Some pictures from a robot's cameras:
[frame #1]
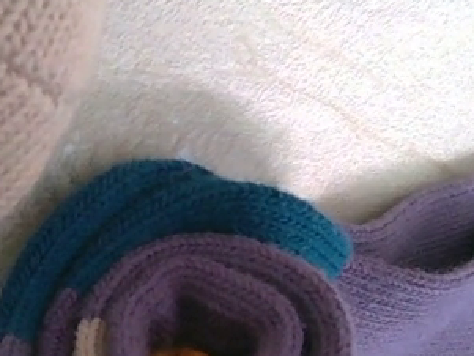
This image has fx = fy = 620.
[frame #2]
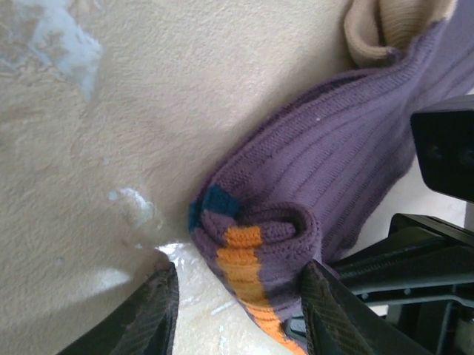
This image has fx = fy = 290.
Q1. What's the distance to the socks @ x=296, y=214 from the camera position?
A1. Approximately 9.0 cm.

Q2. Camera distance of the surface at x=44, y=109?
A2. Approximately 6.4 cm.

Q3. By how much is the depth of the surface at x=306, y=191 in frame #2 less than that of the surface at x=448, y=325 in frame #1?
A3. 2.4 cm.

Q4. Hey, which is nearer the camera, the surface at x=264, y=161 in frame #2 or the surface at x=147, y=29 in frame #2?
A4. The surface at x=147, y=29 in frame #2.

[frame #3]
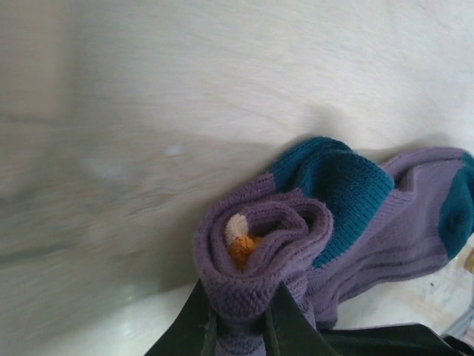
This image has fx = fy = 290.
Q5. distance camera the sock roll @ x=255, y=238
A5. Approximately 8.7 cm.

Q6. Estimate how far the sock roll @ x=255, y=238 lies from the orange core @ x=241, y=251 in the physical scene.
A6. Approximately 0.9 cm.

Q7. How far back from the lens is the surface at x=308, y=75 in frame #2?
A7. Approximately 11.0 cm.

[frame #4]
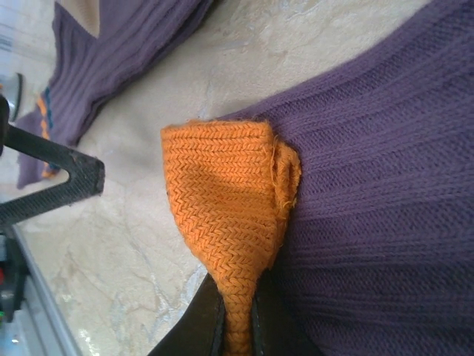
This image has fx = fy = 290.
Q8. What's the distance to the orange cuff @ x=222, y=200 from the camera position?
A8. Approximately 8.5 cm.

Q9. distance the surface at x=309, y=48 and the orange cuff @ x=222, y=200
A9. Approximately 6.0 cm.

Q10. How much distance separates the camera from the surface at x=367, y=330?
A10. Approximately 7.8 cm.

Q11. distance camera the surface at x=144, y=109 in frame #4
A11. Approximately 17.2 cm.

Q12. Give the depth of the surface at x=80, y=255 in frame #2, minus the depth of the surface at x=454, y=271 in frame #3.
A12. -22.7 cm.

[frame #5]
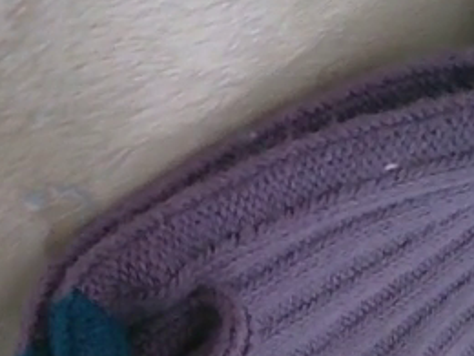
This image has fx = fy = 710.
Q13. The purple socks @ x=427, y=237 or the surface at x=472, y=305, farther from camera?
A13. The surface at x=472, y=305.

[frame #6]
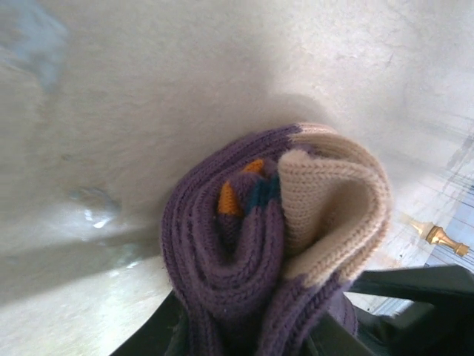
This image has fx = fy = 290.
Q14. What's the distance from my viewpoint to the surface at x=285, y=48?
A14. Approximately 9.3 cm.

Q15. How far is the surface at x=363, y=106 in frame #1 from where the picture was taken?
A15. Approximately 12.5 cm.

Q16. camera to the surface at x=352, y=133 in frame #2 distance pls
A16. Approximately 12.0 cm.

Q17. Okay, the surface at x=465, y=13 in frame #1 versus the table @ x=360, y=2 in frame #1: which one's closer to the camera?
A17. The table @ x=360, y=2 in frame #1.

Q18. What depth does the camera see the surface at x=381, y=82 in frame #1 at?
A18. Approximately 12.7 cm.

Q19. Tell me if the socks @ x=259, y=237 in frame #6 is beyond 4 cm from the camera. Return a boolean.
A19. True

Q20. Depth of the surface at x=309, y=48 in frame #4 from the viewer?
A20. Approximately 9.9 cm.

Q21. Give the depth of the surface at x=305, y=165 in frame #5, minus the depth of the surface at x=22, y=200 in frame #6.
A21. 2.6 cm.

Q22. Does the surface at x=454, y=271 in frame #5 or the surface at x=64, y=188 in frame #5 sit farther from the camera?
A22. The surface at x=454, y=271 in frame #5.

